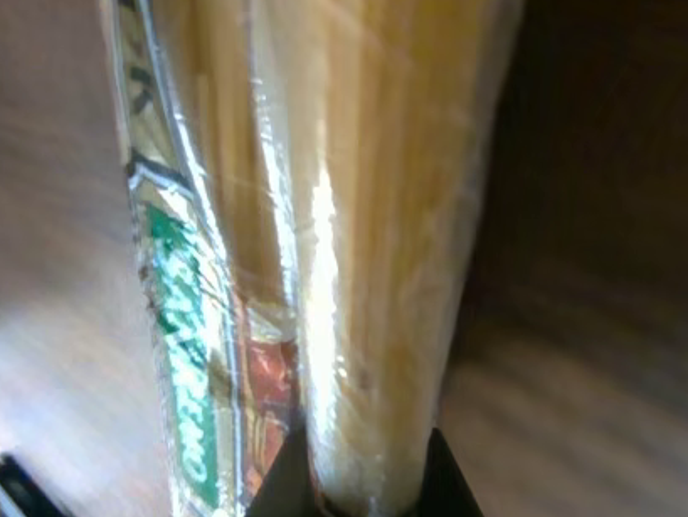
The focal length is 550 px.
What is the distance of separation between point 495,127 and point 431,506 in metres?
0.053

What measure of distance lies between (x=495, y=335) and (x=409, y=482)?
0.035m

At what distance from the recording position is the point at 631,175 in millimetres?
70

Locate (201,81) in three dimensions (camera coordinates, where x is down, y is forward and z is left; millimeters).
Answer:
(-32, 100, 26)

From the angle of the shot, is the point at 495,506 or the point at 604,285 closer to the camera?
the point at 604,285

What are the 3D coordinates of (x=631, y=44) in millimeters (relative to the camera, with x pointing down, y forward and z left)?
(-26, 65, -35)

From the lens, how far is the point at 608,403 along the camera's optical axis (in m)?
0.085

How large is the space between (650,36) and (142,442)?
240 mm

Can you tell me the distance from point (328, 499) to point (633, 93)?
0.209 feet

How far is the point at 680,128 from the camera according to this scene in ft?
0.212

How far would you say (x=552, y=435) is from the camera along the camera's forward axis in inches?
3.69

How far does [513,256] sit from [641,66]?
0.108ft

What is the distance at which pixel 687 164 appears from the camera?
0.066m

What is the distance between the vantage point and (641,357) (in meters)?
0.078

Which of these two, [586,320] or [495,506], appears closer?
[586,320]

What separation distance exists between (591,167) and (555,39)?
0.018 meters

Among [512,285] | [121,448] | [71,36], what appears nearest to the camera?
[512,285]

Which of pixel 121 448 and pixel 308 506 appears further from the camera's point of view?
pixel 121 448

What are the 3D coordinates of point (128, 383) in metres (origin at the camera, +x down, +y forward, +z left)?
(0.050, 0.222, 0.086)

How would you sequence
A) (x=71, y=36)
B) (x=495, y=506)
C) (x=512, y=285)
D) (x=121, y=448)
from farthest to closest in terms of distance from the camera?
(x=121, y=448) → (x=71, y=36) → (x=495, y=506) → (x=512, y=285)

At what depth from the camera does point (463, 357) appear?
0.330ft

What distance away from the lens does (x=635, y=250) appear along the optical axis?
7.3 cm

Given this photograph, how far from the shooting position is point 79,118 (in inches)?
6.54
